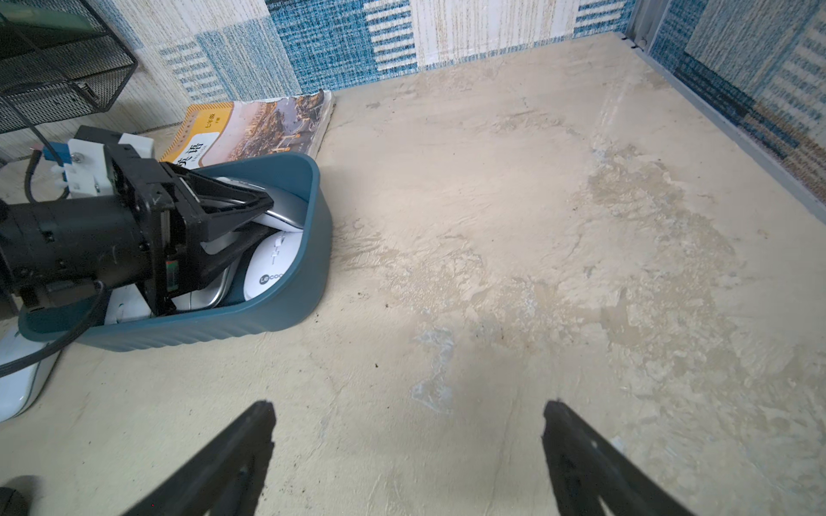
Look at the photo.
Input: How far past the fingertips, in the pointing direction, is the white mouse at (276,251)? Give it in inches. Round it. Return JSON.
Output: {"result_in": 7}
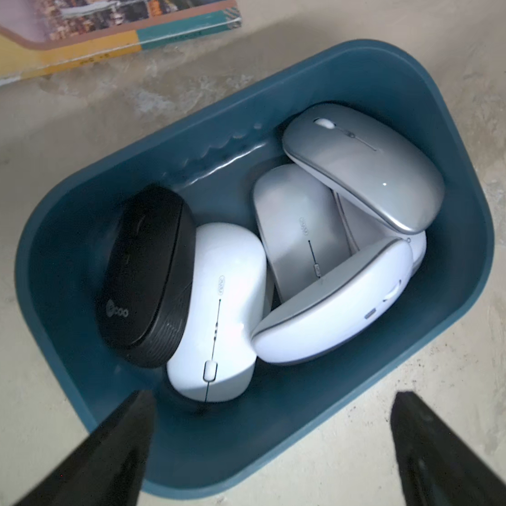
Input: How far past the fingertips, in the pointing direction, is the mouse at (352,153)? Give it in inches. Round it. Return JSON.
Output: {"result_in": 5}
